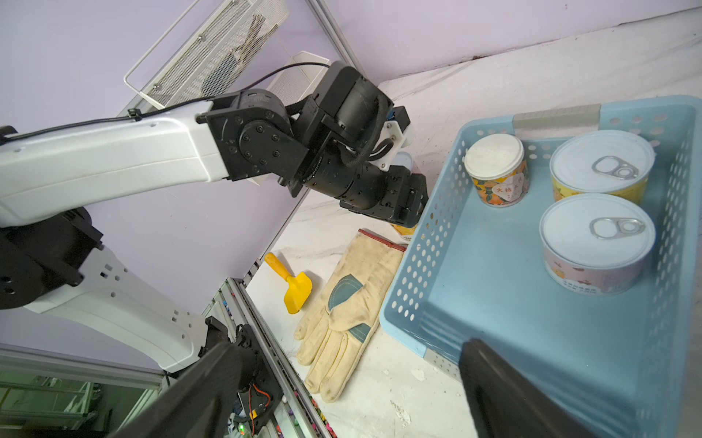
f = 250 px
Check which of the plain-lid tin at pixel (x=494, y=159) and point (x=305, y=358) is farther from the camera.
point (x=305, y=358)
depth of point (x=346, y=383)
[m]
approx. 0.357 metres
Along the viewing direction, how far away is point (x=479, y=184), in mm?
approx. 332 millimetres
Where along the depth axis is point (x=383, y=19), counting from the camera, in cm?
approx. 61.2 centimetres
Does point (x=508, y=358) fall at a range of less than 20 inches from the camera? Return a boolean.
true
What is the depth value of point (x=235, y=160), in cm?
approx. 22.0 centimetres
